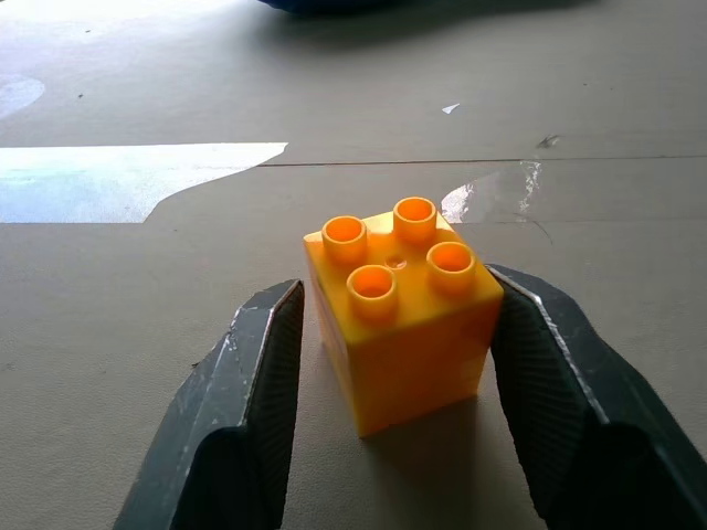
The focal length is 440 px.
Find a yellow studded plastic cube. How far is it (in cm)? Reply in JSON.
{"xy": [409, 300], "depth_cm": 8.4}
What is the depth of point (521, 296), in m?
0.082
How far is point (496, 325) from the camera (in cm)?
9.2
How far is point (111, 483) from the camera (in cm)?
9.8
